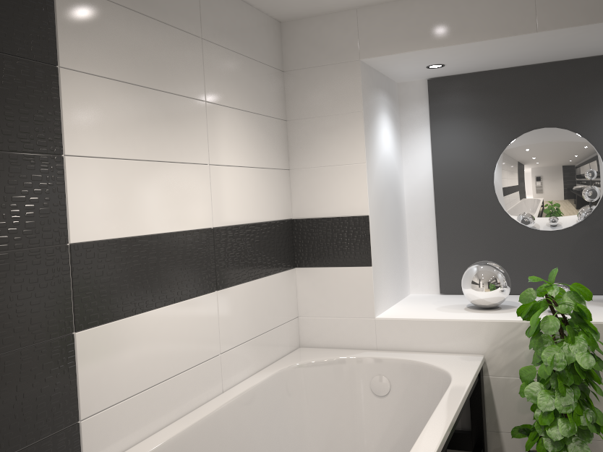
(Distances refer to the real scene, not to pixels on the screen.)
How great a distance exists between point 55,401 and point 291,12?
2380mm

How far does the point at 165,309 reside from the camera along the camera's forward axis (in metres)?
2.46

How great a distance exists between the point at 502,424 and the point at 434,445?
1.31 metres

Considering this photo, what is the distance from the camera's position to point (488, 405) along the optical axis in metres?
3.30

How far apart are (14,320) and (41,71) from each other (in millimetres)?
745

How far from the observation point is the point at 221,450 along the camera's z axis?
2.61 m

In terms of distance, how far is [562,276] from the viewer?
12.8ft

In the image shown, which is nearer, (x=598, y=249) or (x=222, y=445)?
(x=222, y=445)

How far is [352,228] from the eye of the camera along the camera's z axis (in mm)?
3518

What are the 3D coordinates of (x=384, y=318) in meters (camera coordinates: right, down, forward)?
(0.44, 0.50, 3.48)

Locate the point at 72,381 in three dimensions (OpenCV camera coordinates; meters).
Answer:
(-0.71, 0.48, 1.99)

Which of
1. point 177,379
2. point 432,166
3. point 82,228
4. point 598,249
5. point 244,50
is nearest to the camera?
point 82,228

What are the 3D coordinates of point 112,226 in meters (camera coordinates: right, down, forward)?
(-0.65, 0.00, 2.19)

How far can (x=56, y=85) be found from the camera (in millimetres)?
1963

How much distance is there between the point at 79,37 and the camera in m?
2.07

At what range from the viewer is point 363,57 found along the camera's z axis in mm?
3441

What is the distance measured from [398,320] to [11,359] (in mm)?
2139

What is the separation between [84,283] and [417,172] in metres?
2.66

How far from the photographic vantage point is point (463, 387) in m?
2.74

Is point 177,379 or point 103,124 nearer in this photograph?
point 103,124

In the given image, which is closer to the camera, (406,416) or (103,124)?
(103,124)

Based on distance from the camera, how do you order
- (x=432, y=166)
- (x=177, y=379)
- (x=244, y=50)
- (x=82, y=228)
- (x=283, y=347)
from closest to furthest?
(x=82, y=228) → (x=177, y=379) → (x=244, y=50) → (x=283, y=347) → (x=432, y=166)

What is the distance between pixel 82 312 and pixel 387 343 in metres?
1.88
